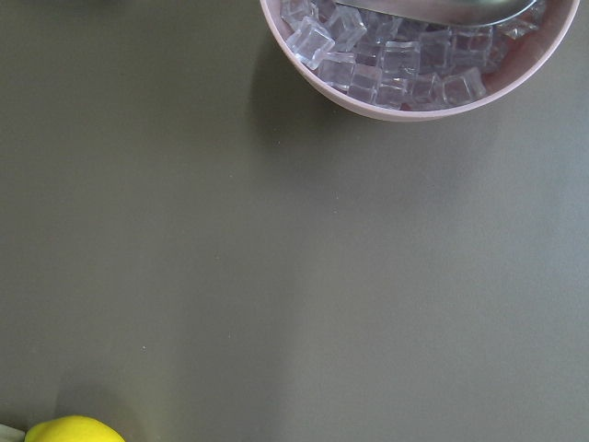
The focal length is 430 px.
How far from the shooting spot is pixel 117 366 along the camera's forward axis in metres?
0.35

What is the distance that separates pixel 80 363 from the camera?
0.35 metres

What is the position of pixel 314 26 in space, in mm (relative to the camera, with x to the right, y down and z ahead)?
(13, -132, 290)

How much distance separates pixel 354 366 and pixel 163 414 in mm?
162

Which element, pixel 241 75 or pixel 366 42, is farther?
pixel 241 75

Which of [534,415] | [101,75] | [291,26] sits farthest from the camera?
[101,75]

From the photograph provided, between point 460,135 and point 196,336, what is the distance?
27.2cm

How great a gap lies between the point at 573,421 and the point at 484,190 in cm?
19.4

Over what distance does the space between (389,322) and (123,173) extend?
0.829 ft

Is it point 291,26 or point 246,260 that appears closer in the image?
point 291,26

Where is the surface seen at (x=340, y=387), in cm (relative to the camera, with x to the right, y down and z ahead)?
(3.6, 13.5, 34.2)

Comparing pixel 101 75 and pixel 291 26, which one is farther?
pixel 101 75

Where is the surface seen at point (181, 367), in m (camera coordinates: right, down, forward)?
(-0.094, 0.122, 0.349)

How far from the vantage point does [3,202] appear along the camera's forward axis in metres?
0.36

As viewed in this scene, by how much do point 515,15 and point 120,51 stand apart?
30.6cm

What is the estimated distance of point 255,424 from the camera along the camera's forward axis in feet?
1.13

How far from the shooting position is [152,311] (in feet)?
1.16

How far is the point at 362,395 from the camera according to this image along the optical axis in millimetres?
341

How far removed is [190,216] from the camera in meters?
0.35

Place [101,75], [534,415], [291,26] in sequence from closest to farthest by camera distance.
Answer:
1. [291,26]
2. [534,415]
3. [101,75]

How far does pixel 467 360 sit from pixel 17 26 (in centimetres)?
47.5

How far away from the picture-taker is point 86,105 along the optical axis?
36.4cm

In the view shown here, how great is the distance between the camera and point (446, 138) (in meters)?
0.35
